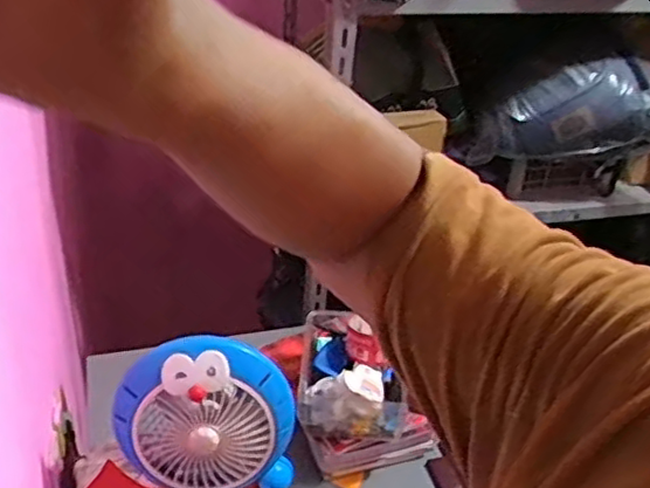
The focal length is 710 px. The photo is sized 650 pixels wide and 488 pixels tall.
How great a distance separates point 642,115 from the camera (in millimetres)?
1501

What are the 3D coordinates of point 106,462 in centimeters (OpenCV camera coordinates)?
(-31.1, 31.1, 101.7)

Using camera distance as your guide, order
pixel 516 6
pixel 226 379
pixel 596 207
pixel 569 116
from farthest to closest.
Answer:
pixel 596 207 → pixel 569 116 → pixel 516 6 → pixel 226 379

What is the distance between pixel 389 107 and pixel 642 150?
618 millimetres

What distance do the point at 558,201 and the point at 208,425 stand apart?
1067 millimetres

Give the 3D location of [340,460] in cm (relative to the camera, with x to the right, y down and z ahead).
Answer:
(2.4, 32.7, 107.6)

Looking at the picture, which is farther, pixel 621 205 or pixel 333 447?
pixel 621 205

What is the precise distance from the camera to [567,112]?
59.69 inches

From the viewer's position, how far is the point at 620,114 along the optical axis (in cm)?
150.4

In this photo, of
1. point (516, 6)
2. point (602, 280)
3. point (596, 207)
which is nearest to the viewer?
point (602, 280)

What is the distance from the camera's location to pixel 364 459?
3.520 feet

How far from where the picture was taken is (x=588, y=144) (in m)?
1.55

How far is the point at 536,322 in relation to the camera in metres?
0.32

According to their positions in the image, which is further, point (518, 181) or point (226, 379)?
point (518, 181)

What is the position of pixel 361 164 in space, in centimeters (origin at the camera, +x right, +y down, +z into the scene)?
(1.8, -3.9, 35.1)

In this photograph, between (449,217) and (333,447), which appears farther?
(333,447)

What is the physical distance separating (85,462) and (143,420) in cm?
20.5

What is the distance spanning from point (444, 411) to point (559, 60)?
1382 millimetres

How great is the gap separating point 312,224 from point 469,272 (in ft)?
0.26

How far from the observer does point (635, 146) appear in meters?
1.60

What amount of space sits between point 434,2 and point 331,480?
0.82m

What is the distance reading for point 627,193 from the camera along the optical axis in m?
1.71

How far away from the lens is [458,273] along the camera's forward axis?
13.22 inches
